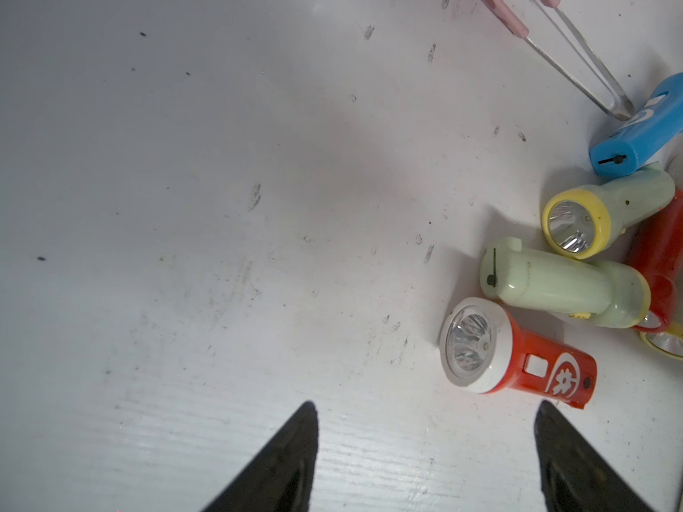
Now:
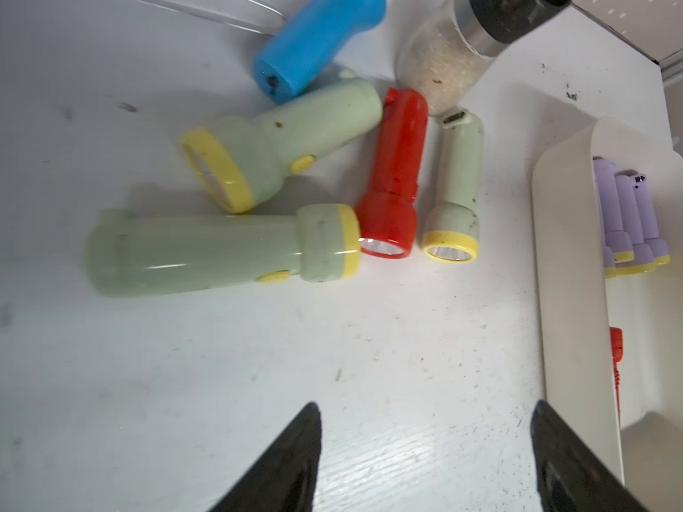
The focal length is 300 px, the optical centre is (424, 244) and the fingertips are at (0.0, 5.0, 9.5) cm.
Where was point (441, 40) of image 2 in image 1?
out of view
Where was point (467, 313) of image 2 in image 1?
[646, 400]
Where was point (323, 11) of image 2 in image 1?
[672, 118]
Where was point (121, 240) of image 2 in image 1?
[528, 266]
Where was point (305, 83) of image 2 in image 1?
[639, 167]
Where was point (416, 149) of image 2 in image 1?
[682, 245]
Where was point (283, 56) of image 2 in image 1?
[643, 144]
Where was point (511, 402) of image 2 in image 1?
[651, 503]
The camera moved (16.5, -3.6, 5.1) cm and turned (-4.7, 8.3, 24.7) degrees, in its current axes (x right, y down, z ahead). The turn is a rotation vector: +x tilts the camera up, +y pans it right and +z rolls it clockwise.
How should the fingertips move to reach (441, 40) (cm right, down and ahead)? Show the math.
In image 1: out of view, so can't triangulate
Depth ≈ 22.0 cm
Right of the camera ≈ 1.3 cm
Down from the camera ≈ -14.0 cm
Offset = (right, down, depth) - fingertips = (1.3, -14.0, 22.0) - (0.0, 5.0, 9.5) = (1.3, -19.0, 12.5) cm
Would the fingertips close on that exact spot? no
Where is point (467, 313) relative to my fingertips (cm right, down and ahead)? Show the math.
In image 1: (646, 400)
Lens distortion: small
Without the rotation = (646, 400) rotated by (4.7, -8.3, -24.7) degrees = (615, 273)
Shift in x = 615 - 467 = 148 px
Pixels from centre = 615 - 424 = 191 px
Depth = (focal length · move right - pixels from centre · move ahead) / shift = (300 · 16.5 - 191 · 5.1) / 148 = (4950 - 974.1) / 148 = 3975.9 / 148 = 26.9 cm
Right of the camera ≈ 3.9 cm
Down from the camera ≈ 5.8 cm
Offset = (right, down, depth) - fingertips = (3.9, 5.8, 26.9) - (0.0, 5.0, 9.5) = (3.9, 0.8, 17.4) cm
Would the fingertips close on that exact spot? no
